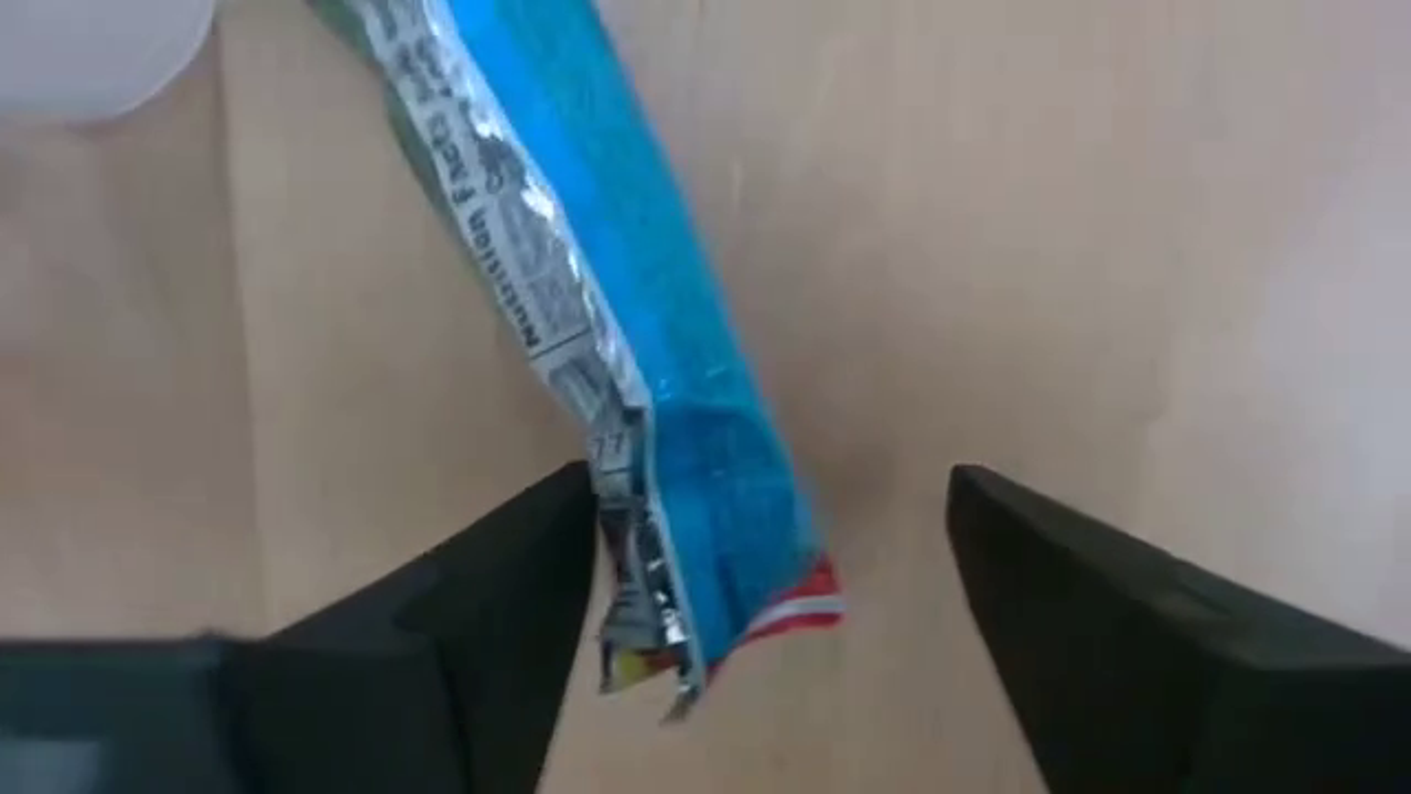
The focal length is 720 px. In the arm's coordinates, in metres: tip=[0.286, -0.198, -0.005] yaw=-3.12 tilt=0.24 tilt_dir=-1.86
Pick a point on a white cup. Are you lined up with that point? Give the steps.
White cup: pixel (95, 54)
Where the gripper would land: (773, 519)
Offset right in the picture ~ -0.097 m
Offset up in the picture ~ 0.067 m
Picture right, in the arm's axes = (cos(yaw), sin(yaw)) = (cos(-3.12), sin(-3.12)) = (-1.000, -0.022)
Picture up, in the arm's axes = (-sin(yaw), cos(yaw)) = (0.022, -1.000)
Move = offset right * picture right + offset up * picture up = -0.097 * (-1.000, -0.022) + 0.067 * (0.022, -1.000) = (0.098, -0.065) m
Goal = tip + move = (0.286, -0.198) + (0.098, -0.065) = (0.384, -0.263) m
Distance to move = sqrt(0.098**2 + (-0.065)**2) = 0.118 m
Lined up (within 0.02 m)? 0.118 >= 0.02, so no
